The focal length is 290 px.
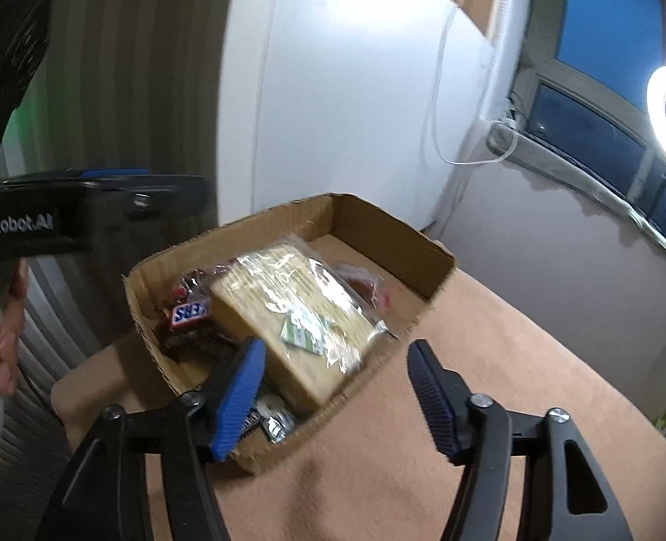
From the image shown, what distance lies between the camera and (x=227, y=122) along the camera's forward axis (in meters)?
0.185

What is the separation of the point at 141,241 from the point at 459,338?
0.402 meters

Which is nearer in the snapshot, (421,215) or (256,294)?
(256,294)

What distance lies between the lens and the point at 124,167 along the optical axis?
24.5 centimetres

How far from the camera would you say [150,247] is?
0.330 m

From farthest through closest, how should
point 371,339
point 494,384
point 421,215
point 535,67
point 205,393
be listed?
point 535,67, point 421,215, point 494,384, point 371,339, point 205,393

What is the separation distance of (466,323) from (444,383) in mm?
235

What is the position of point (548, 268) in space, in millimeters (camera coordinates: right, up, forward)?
(560, 4, 592)

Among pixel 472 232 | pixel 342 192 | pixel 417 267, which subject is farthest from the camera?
pixel 472 232

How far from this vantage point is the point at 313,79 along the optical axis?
8.79 inches

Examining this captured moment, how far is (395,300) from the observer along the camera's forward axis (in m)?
0.291

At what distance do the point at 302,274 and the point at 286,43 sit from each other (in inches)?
7.47

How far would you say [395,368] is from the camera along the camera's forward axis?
23.2 cm

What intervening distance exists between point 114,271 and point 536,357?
0.543 meters

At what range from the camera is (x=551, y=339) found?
0.286 meters

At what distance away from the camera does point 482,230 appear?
699 millimetres

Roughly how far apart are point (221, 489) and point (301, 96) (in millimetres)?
316

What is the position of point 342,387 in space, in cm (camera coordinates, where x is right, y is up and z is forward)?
(0.6, -6.9, 15.9)

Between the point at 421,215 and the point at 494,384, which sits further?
the point at 421,215

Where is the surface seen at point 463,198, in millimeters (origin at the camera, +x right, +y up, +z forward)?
(354, 195, 706)

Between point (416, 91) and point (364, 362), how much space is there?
1.258ft

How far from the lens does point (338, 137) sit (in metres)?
0.299
